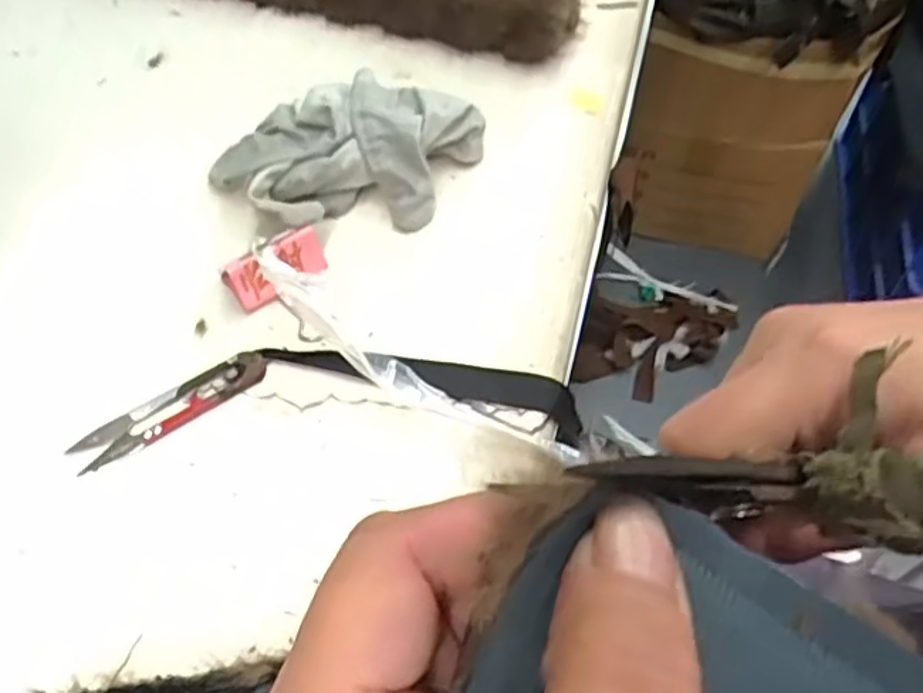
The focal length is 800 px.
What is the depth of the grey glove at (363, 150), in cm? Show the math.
Edge pixels: (227, 150), (481, 160)
True size ≈ 14.1 cm
Size in the image = √((481 − 227)² + (160 − 150)²) = 254 px
Distance = focal length × true size / size in the image = 800 × 14.1 / 254 = 44.4 cm
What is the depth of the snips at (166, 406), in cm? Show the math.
Edge pixels: (67, 455), (262, 354)
True size ≈ 10.6 cm
Size in the image = √((262 − 67)² + (455 − 354)²) = 220 px
Distance = focal length × true size / size in the image = 800 × 10.6 / 220 = 38.5 cm
